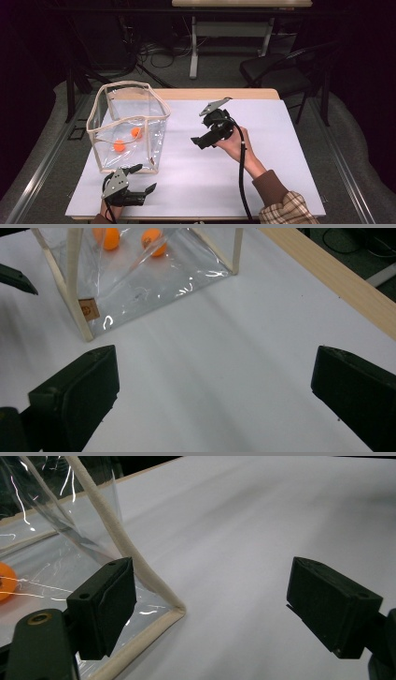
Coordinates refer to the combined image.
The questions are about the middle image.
d(the small brown label at <89, 309>, pixel <190, 298>) - 13.8 cm.
camera depth of pixel <374, 333> - 28.7 cm.
true distance pixel <52, 348> to pixel <385, 254> - 181.4 cm.
distance from camera to pixel <190, 298> - 30.6 cm.
range to pixel <308, 324> - 29.2 cm.
pixel <52, 348> camera distance - 26.2 cm.
spatial distance pixel <308, 324> to pixel <374, 333> - 9.4 cm.
the small brown label at <89, 309> distance from lens - 24.4 cm.
